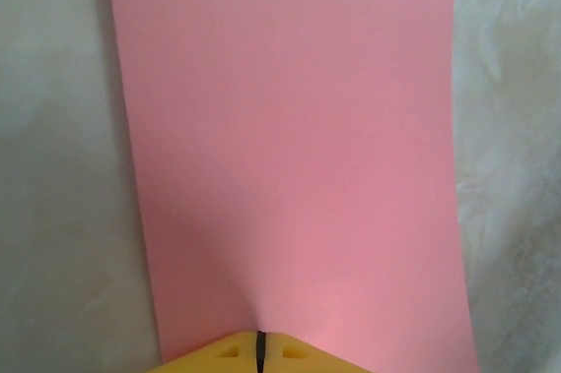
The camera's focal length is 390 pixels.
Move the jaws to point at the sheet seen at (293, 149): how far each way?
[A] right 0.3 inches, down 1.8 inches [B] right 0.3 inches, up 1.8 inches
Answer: [B] right 0.3 inches, up 1.8 inches
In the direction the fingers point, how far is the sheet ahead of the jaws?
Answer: 0.8 inches.
